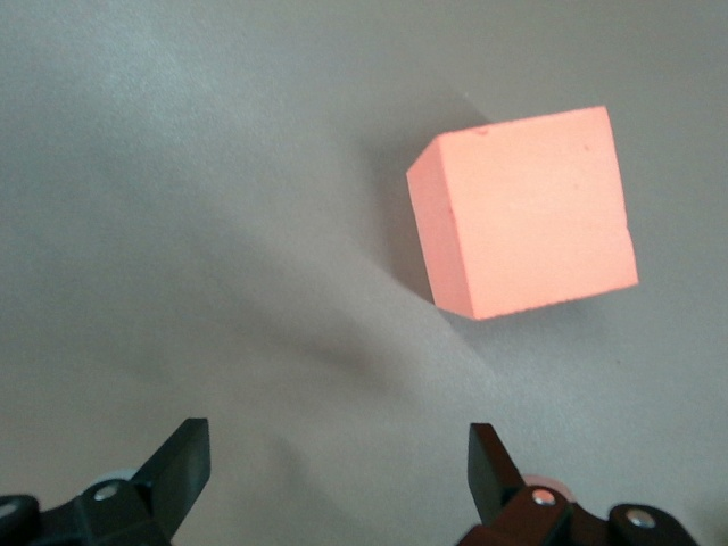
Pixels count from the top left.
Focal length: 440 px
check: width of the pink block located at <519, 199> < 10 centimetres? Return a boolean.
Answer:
true
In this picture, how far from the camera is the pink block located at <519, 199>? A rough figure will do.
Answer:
~0.14 metres
